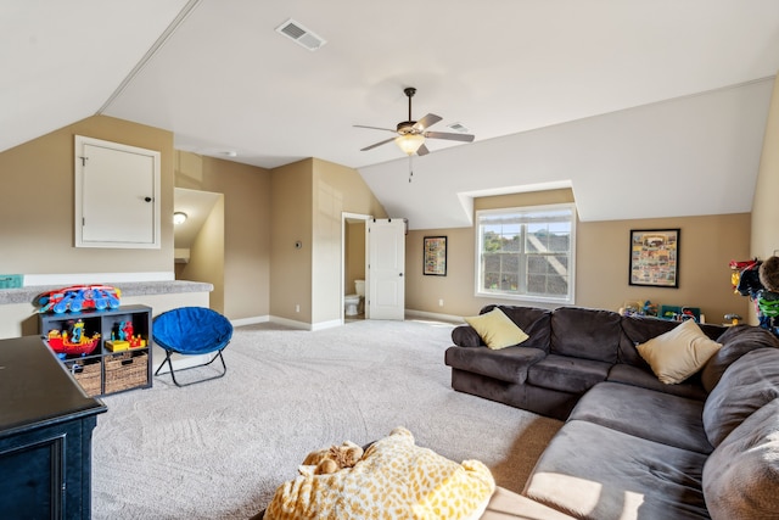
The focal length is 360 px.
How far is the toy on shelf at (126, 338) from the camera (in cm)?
337.7
